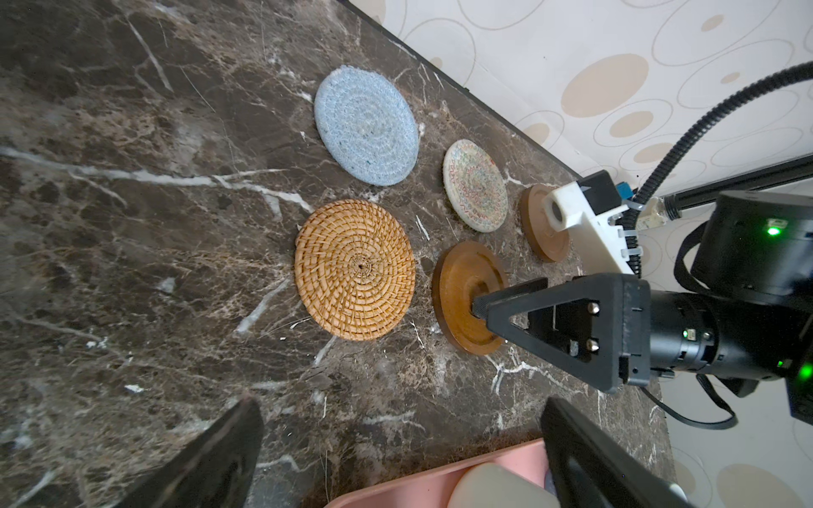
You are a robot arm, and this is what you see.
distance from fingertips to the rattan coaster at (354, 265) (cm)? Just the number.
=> 14.2
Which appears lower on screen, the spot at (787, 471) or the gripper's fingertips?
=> the spot at (787, 471)
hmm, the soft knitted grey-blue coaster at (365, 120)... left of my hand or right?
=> left
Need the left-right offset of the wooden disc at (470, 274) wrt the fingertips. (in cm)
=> 7.3 right
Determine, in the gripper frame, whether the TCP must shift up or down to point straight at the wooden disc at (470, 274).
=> down
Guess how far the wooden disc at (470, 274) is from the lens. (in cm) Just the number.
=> 29.7
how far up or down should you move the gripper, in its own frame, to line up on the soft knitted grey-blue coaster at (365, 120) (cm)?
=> 7.3 up
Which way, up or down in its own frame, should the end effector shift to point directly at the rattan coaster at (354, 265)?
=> down
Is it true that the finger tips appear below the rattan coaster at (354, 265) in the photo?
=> yes
